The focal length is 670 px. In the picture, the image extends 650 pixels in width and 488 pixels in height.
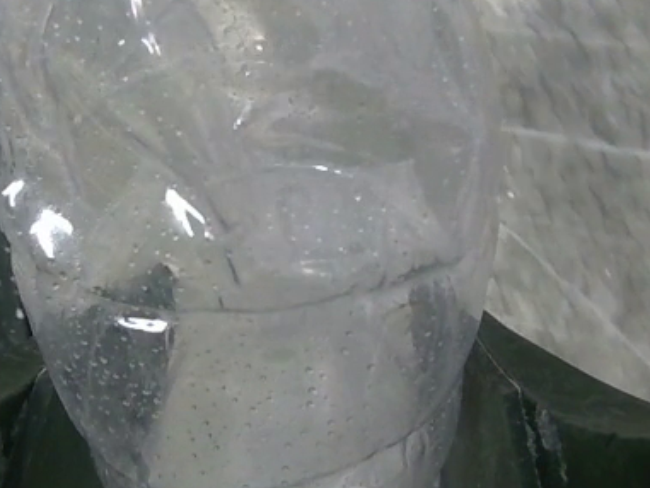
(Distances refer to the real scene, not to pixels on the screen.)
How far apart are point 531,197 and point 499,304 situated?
0.045m

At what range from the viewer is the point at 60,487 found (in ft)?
0.291

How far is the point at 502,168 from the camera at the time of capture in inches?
10.57

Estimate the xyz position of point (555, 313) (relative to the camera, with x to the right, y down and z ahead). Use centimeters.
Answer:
(9.1, 2.7, 26.8)

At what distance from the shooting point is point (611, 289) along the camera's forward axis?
264 mm

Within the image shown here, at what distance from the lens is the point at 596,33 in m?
0.259

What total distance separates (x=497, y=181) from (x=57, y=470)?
8.48 inches

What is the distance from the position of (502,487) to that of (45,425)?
2.23 inches

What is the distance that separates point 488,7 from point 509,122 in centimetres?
4.7

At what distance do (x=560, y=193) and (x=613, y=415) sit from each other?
0.206 metres

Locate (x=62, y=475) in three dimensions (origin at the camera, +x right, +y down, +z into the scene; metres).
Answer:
(-0.035, 0.031, 0.091)

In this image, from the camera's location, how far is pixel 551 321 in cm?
26.9

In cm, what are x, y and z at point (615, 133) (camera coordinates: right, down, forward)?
(11.3, -4.3, 26.0)

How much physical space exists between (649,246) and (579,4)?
9.9cm

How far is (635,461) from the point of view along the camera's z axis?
0.146 feet

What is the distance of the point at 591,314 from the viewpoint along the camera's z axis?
26.6cm

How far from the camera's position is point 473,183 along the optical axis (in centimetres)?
26.9

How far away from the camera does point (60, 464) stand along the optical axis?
9.1 cm
